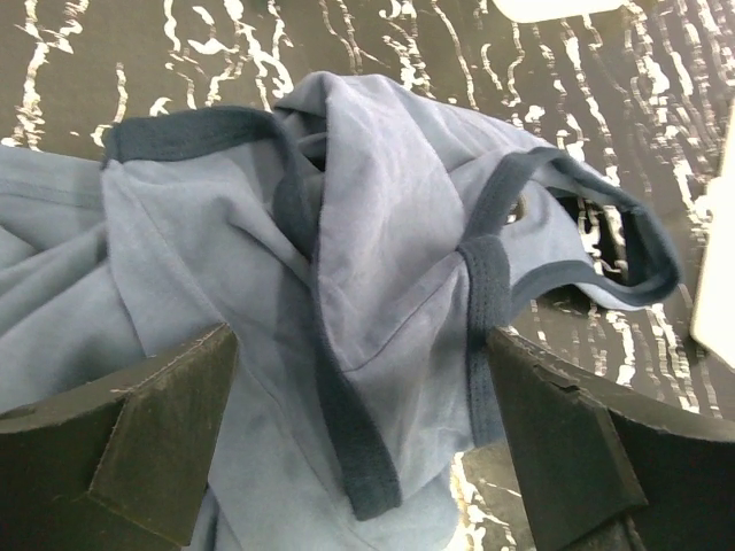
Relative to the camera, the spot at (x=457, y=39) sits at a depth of 33 cm.
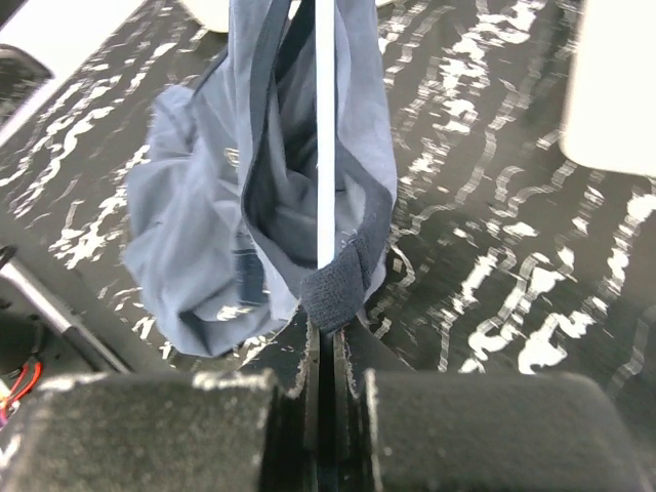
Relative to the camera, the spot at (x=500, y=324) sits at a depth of 33 cm.
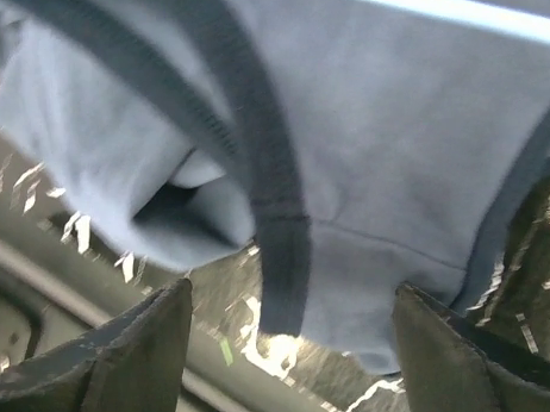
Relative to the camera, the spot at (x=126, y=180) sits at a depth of 18 cm.
